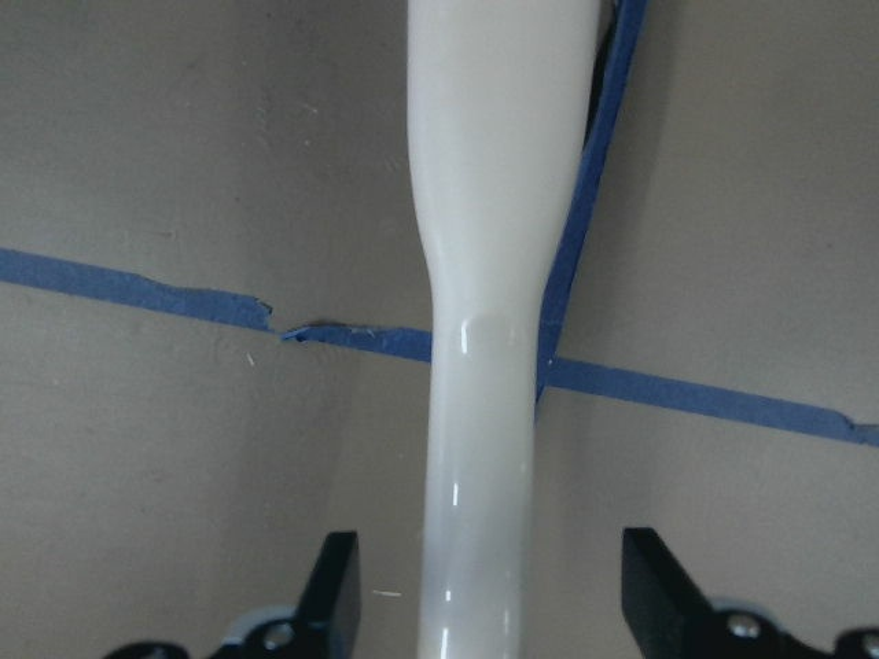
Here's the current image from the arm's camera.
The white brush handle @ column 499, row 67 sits 11.6 cm from the gripper's fingertips.
